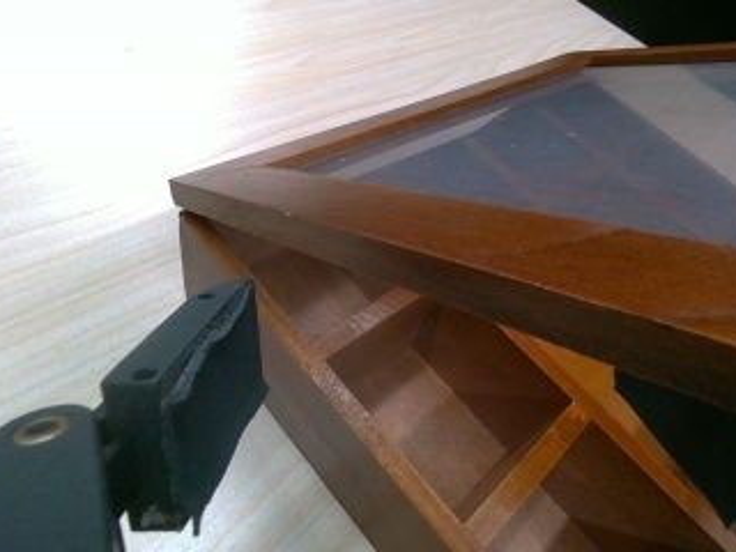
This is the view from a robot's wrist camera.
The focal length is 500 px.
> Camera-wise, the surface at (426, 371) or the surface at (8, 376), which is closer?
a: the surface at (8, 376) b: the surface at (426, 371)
a: the surface at (8, 376)
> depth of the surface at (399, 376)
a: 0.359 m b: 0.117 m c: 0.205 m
c: 0.205 m
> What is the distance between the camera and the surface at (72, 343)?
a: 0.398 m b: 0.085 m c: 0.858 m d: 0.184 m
d: 0.184 m
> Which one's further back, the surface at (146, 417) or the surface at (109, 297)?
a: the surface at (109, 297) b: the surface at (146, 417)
a: the surface at (109, 297)
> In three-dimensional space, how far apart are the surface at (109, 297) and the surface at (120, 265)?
0.016 m
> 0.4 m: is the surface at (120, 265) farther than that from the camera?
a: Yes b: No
b: No
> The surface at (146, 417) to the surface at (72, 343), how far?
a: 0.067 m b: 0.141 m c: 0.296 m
b: 0.141 m
